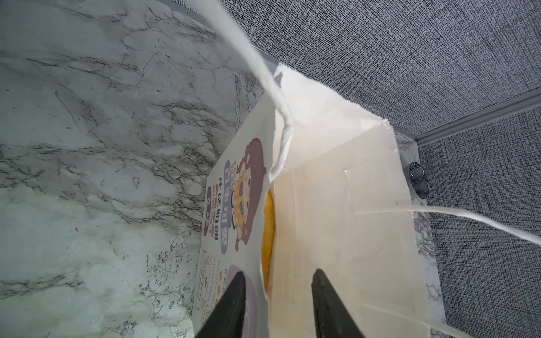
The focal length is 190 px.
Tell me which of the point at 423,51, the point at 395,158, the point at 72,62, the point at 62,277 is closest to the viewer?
the point at 395,158

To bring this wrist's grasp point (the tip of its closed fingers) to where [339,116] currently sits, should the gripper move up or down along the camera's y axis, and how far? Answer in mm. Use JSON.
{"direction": "up", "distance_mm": 94}

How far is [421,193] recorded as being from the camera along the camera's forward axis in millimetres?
627

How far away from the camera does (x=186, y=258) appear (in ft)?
0.963

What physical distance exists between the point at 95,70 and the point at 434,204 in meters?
1.035

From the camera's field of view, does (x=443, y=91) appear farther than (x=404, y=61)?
Yes

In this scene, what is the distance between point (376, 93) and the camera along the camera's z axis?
0.619 meters

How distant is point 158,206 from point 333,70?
0.543m

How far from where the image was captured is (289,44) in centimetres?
49.0

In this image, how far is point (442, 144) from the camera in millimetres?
744

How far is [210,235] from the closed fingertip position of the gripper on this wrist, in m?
0.162

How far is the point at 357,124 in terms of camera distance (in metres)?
0.165

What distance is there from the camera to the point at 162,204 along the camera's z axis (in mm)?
294

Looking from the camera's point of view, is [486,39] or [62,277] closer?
[62,277]

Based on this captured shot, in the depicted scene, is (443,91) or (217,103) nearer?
(217,103)

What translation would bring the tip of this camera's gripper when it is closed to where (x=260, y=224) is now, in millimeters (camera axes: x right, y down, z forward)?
(-8, -26, 1)

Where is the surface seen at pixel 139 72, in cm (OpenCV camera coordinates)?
(-23.3, -15.9, 32.0)

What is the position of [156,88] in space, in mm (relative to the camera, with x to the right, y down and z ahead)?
(-209, -138, 328)

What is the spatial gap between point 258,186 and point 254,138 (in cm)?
3.1

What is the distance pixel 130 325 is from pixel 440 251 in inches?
36.28

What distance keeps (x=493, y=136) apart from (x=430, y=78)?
12.83 inches

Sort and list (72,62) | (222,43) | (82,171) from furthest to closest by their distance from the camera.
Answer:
(222,43) > (72,62) > (82,171)

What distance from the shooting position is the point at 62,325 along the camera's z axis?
219 mm

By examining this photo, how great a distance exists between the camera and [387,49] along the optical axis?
1.582 feet

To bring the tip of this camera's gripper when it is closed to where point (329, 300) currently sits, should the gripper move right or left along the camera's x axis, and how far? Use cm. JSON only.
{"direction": "right", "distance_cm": 2.1}

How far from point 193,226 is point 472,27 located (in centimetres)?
70.1

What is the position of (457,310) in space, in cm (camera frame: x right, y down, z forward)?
(61.5, 43.9, 63.8)
